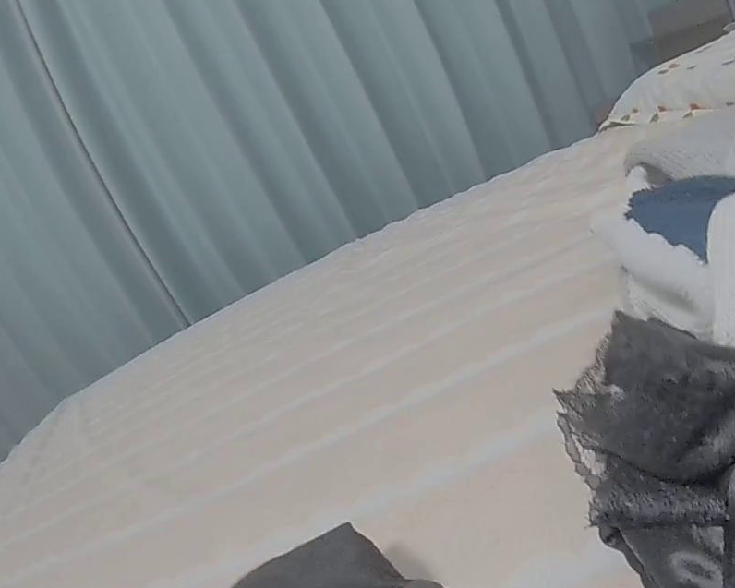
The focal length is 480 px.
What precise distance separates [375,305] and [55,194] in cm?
138.9

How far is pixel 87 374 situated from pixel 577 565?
1842mm

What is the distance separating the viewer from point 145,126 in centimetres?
134.9

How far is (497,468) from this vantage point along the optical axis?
187mm

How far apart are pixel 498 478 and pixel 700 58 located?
35.97 inches

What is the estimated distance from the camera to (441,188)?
4.408ft

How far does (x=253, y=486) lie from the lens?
0.279 metres

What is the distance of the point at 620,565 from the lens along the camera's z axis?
115 millimetres

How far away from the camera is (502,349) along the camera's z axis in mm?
281

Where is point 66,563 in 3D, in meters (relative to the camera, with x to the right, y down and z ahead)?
(-0.247, 0.195, 0.315)

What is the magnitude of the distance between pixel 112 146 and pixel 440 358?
1418 millimetres

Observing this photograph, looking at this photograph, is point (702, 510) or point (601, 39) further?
point (601, 39)

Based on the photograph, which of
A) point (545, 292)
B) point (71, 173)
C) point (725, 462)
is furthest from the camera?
point (71, 173)

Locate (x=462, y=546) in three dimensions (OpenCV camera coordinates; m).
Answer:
(0.032, 0.092, 0.157)

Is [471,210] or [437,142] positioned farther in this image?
[437,142]

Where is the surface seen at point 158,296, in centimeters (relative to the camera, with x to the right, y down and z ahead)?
(-65.7, -0.5, 149.2)

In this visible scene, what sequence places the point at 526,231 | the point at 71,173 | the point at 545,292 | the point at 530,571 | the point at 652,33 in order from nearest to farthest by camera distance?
the point at 530,571, the point at 545,292, the point at 526,231, the point at 652,33, the point at 71,173

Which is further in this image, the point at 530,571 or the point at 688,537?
the point at 530,571

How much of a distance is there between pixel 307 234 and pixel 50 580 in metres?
1.174

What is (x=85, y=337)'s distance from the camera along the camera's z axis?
156.7 centimetres

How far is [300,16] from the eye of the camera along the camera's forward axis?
1236 mm

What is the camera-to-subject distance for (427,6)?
3.951ft

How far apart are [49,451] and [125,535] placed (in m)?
0.592
